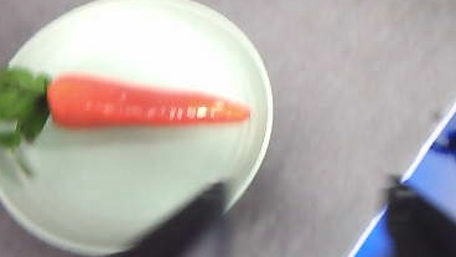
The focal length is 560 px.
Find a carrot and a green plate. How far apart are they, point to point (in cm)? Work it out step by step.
Carrot: at (82, 102), depth: about 39.3 cm
Green plate: at (102, 185), depth: about 40.4 cm
Gap across the image: about 6.1 cm
Depth gap = 40.4 - 39.3 = 1.1 cm
Total distance = sqrt(gap across the image^2 + depth gap^2) = sqrt(6.1^2 + 1.1^2) = 6.2 cm
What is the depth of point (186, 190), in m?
0.404
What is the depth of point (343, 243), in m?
0.394
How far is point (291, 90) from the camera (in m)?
0.447
